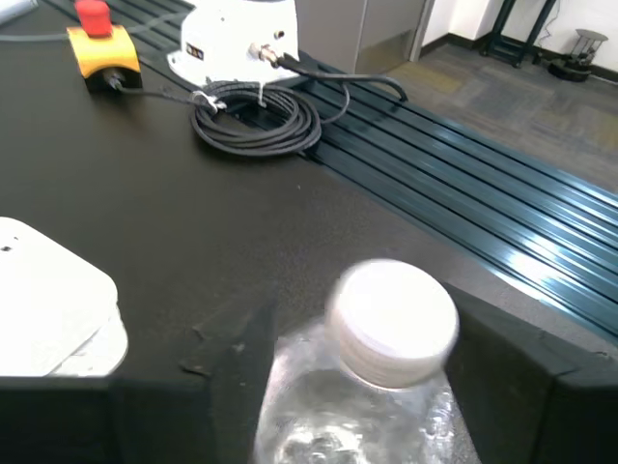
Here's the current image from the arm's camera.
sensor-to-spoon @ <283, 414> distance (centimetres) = can't see any spoon
the spot at <488, 128> depth (centimetres) = 233.5
the rails @ <502, 222> depth value (centimetres) = 42.4
